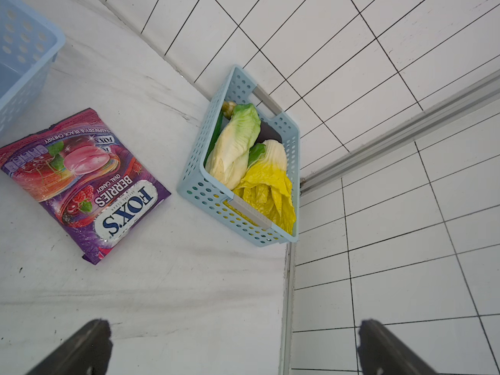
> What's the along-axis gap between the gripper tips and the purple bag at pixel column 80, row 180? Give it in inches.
8.1 inches along the approach axis.
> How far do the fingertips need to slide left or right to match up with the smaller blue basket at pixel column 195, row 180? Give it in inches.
It's 2.3 inches left.
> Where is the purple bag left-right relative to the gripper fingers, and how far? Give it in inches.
7.1 inches left, more or less.
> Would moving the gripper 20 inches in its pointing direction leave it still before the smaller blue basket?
No
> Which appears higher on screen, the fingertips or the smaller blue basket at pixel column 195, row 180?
In the photo, the smaller blue basket at pixel column 195, row 180 appears higher than the fingertips.
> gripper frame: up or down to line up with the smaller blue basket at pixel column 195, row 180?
The gripper should go down.
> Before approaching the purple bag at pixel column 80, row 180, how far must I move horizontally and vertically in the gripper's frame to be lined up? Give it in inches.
You'd move 7.1 inches left and 1.5 inches down.
